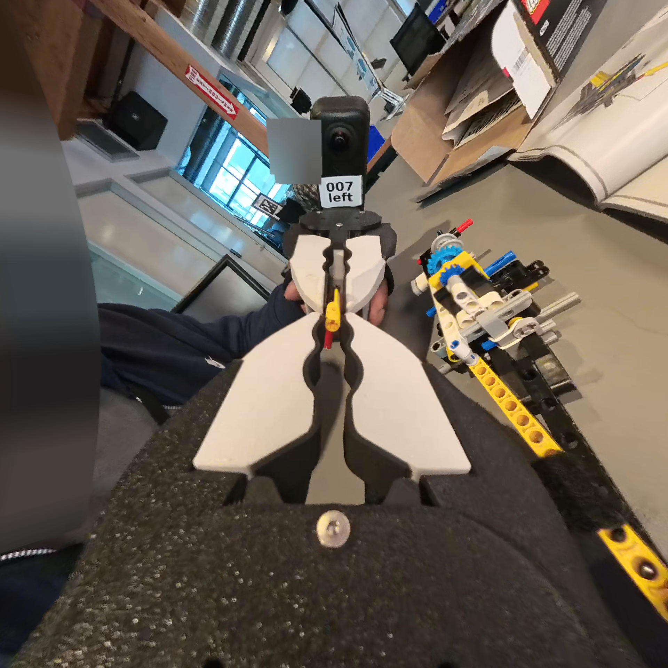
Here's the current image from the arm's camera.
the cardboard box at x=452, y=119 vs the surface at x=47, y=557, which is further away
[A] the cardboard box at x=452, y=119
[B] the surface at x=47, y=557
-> A
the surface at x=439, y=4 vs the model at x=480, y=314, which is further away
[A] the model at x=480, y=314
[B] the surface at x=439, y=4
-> B
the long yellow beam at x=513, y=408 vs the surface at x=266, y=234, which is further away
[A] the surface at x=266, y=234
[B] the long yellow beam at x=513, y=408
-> A
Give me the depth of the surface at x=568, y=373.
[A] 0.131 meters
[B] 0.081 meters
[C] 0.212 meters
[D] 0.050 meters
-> A
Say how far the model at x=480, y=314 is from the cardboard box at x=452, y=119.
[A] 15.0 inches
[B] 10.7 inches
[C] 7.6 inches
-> A
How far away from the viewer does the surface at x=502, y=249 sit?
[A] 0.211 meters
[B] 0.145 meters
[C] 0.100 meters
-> A
